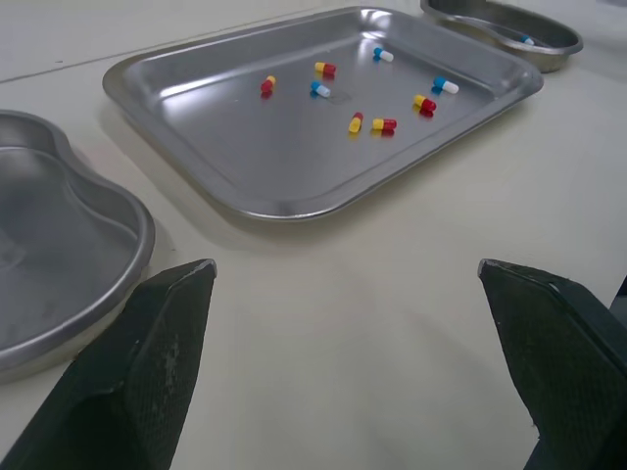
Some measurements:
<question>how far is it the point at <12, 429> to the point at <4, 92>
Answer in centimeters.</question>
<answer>Around 25.4cm, point to point.</answer>
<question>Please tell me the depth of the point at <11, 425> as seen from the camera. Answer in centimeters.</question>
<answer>Estimated at 12.6cm.</answer>
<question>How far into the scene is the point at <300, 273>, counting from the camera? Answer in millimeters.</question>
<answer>Estimated at 182mm.</answer>
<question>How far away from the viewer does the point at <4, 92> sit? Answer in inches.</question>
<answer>About 10.7in from the camera.</answer>
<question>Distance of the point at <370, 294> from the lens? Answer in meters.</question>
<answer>Around 0.180m.</answer>
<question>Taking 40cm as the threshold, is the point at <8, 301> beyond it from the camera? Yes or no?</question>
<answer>no</answer>
